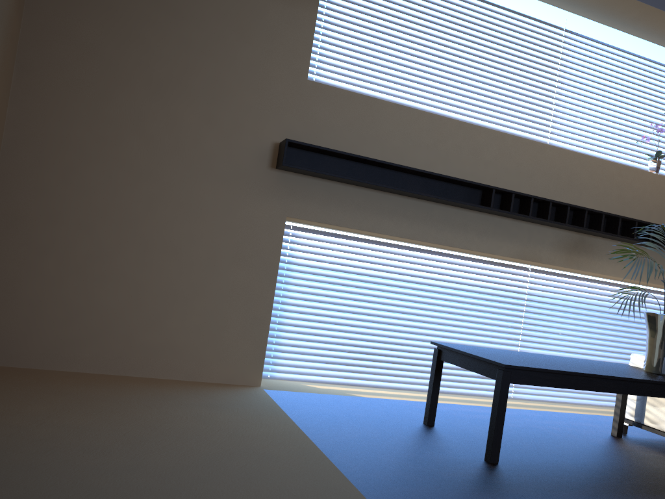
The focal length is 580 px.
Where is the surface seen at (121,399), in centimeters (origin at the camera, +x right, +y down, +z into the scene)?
(-134, 85, 365)

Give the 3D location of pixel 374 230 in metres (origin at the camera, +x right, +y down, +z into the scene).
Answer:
(0.36, -0.30, 4.97)

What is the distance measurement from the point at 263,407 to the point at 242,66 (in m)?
2.62

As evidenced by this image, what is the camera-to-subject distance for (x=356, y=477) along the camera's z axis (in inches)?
112

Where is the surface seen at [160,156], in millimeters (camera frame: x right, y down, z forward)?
(-1300, -816, 4359)

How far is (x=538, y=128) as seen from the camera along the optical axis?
5.92 metres

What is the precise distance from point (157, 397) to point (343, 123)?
262 centimetres

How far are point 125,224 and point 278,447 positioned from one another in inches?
84.0

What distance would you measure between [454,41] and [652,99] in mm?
2559

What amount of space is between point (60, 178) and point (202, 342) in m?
1.59

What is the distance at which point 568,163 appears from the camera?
5.63 m

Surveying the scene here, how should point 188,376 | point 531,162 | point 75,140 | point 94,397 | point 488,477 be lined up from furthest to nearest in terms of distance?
point 531,162, point 188,376, point 75,140, point 94,397, point 488,477

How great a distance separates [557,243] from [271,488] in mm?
4117

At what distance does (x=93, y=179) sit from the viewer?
4206 mm

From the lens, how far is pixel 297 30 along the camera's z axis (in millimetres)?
4683

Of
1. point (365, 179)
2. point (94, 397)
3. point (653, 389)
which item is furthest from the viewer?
point (365, 179)

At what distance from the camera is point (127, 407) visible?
348 cm

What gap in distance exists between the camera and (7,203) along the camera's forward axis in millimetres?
4028

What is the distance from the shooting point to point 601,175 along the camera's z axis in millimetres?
5776

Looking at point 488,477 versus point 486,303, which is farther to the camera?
point 486,303

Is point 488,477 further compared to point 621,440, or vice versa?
point 621,440

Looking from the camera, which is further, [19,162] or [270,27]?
[270,27]

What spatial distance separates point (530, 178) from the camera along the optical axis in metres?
5.49
